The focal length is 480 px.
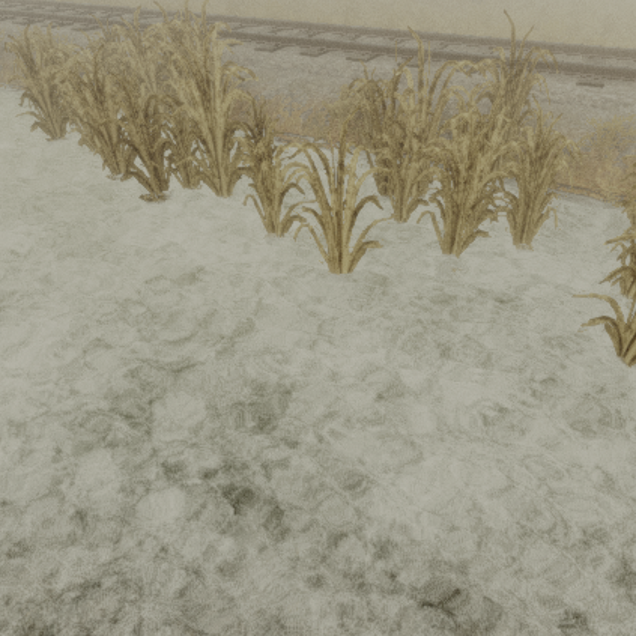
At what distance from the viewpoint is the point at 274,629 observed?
271 cm

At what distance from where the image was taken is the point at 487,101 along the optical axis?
6945 mm

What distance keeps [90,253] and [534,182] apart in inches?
191

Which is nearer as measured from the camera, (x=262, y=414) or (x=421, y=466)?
(x=421, y=466)

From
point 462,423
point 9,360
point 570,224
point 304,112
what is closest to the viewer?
point 462,423

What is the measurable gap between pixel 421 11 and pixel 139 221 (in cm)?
1188

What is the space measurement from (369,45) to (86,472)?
8.28 m

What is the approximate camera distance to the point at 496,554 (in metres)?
2.92

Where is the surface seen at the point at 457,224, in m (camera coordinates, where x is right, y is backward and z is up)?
(1.40, -4.64, 0.94)

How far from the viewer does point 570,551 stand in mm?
2900

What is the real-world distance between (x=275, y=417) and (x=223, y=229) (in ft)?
9.61

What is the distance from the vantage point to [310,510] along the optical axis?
3175 millimetres

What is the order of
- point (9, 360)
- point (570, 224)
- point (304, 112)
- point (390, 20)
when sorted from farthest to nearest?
point (390, 20) → point (304, 112) → point (570, 224) → point (9, 360)

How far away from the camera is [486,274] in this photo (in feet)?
16.2

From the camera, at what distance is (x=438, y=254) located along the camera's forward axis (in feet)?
17.2

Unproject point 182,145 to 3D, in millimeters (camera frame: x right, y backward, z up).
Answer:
(-1663, -5895, 2160)

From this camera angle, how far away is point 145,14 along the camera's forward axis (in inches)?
473

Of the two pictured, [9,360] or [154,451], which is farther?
[9,360]

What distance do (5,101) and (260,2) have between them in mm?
9072

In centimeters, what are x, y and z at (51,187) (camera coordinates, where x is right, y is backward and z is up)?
(-371, -687, 187)

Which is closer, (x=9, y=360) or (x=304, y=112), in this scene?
(x=9, y=360)

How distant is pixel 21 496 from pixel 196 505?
113 cm

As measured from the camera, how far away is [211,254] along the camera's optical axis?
5.45 m
